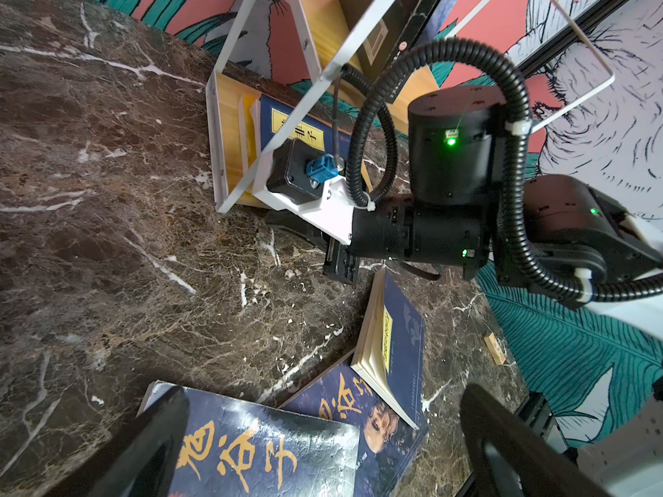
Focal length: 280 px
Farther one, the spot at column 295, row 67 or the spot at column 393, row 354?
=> My answer is the spot at column 295, row 67.
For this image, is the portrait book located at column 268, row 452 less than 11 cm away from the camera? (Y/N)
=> N
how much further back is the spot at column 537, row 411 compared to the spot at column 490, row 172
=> Close to 50.9 cm.
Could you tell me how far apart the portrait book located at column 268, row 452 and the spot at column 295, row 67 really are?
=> They're about 58.4 cm apart.
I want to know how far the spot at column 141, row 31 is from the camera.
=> It's about 37.3 cm away.
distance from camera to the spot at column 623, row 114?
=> I'd say 63.2 cm.
